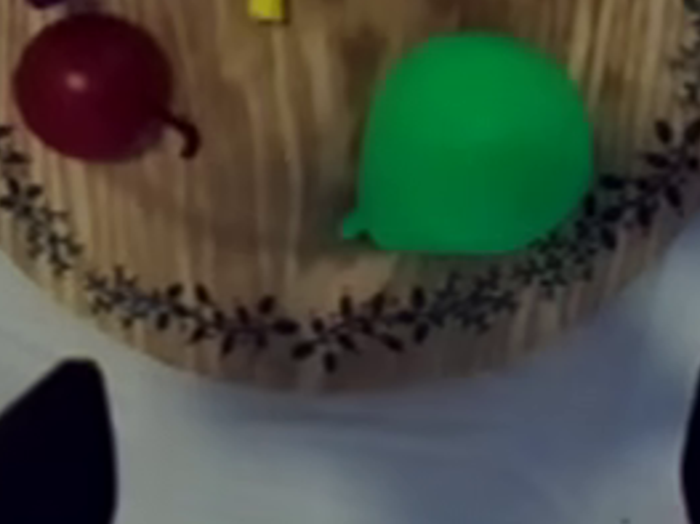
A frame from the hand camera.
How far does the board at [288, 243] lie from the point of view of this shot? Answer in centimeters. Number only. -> 37.9
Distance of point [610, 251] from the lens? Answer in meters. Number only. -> 0.350
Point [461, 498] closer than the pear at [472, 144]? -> No.
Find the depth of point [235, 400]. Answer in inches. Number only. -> 15.9
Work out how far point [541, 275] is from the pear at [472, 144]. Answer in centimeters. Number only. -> 7.3
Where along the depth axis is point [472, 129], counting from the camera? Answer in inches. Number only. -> 12.0
